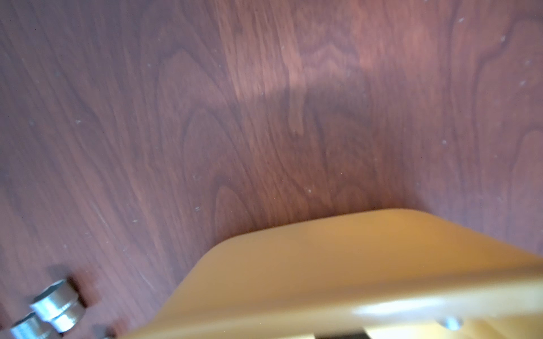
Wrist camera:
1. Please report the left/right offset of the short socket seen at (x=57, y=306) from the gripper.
Left: 12.1 cm.
